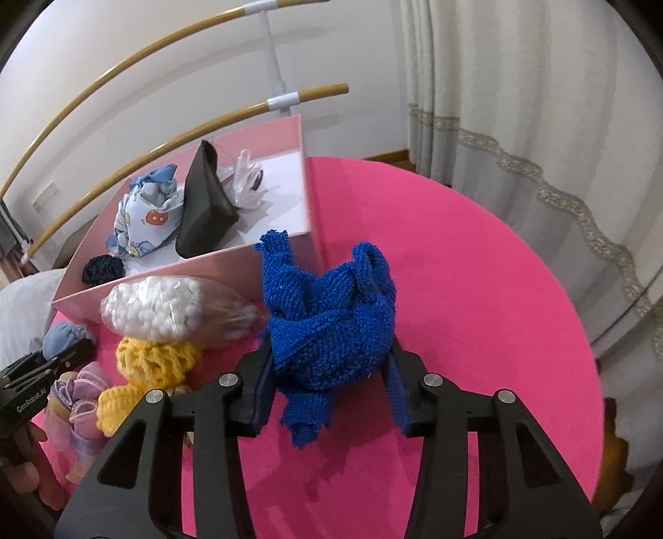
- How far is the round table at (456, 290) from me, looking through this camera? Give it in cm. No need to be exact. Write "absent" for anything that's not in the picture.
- 14 cm
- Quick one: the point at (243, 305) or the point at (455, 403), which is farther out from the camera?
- The point at (243, 305)
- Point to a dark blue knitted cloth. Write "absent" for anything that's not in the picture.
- (332, 324)
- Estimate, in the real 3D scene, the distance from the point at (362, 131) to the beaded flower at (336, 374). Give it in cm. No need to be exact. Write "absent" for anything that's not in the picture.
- absent
